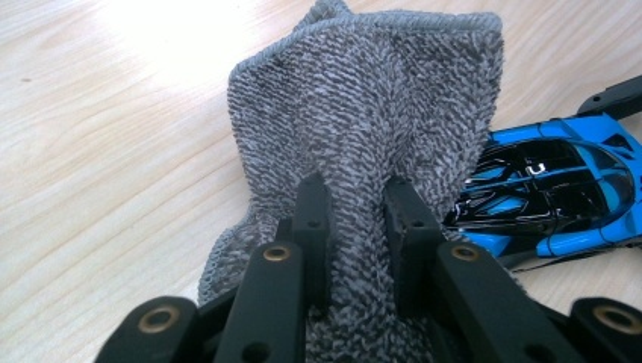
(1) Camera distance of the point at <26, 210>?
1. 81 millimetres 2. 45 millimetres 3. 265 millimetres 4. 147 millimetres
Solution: 4
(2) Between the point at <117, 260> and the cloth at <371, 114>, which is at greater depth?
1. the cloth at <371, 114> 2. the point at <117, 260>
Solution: 2
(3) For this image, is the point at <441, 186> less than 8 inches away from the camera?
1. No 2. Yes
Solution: 2
